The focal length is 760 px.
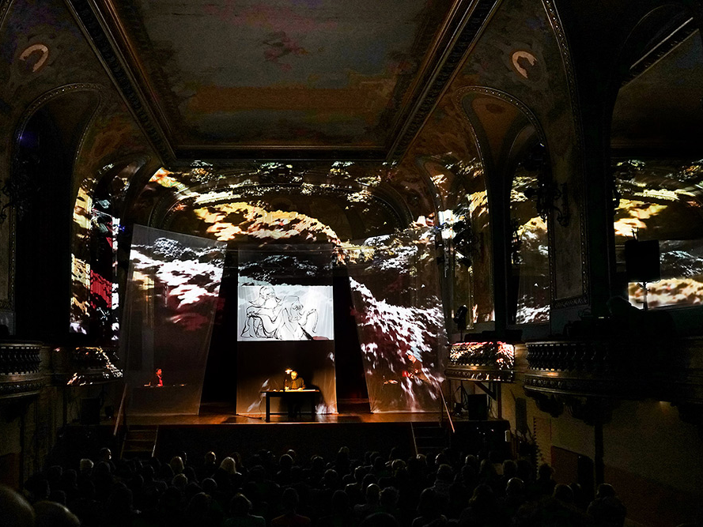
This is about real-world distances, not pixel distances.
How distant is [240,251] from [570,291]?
30.4 feet

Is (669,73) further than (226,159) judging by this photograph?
No

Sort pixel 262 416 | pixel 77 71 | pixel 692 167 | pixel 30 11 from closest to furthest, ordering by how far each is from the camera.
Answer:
1. pixel 30 11
2. pixel 77 71
3. pixel 692 167
4. pixel 262 416

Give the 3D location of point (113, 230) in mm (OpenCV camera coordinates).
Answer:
(-4574, -638, 14516)

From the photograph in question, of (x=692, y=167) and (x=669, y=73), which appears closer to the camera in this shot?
(x=669, y=73)

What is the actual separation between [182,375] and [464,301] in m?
5.47

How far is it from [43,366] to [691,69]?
9.17m

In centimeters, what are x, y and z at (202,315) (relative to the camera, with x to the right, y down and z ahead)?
(-292, 102, 1477)

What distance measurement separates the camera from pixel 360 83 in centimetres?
1106

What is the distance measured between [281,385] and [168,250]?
12.6 feet

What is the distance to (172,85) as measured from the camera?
10.9 meters

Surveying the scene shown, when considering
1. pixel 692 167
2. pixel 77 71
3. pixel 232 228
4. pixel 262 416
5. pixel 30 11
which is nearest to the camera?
pixel 30 11

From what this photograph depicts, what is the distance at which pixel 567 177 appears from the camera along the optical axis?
867cm

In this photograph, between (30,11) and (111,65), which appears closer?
(30,11)

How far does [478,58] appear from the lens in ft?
31.1

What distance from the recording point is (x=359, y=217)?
17.4 metres

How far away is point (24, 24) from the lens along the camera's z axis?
25.6 ft

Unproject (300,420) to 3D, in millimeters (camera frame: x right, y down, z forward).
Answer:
(-883, 2744, 13197)

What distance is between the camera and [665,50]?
8.13 meters

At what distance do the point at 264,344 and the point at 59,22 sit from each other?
927cm

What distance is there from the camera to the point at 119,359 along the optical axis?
13558 millimetres

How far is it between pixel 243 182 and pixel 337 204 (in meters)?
2.47

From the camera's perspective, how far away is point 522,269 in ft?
38.5
